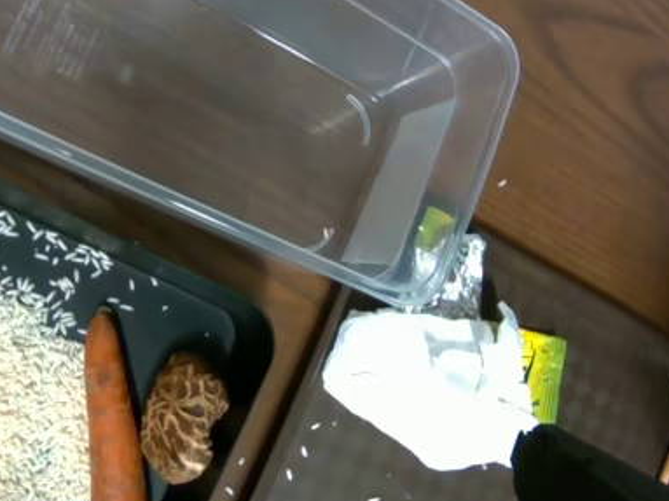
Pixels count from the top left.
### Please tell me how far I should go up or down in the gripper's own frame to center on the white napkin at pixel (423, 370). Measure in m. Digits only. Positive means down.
0.120

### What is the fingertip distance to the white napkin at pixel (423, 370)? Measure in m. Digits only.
0.236

